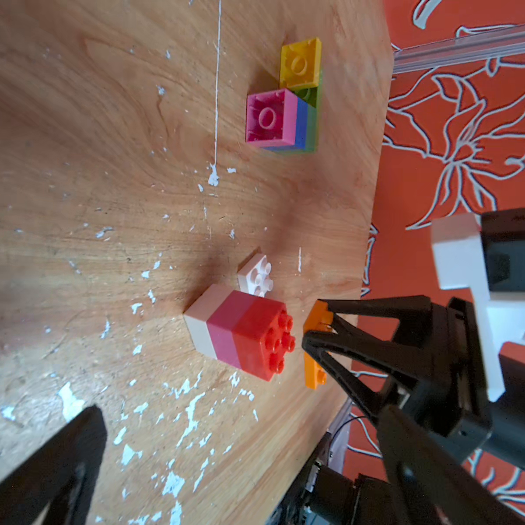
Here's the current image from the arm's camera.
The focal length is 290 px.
### Quick check: width of the red lego brick near (262, 336) in mm?
37

### So how far away from us is the red lego brick near (262, 336) in this picture in mm?
158

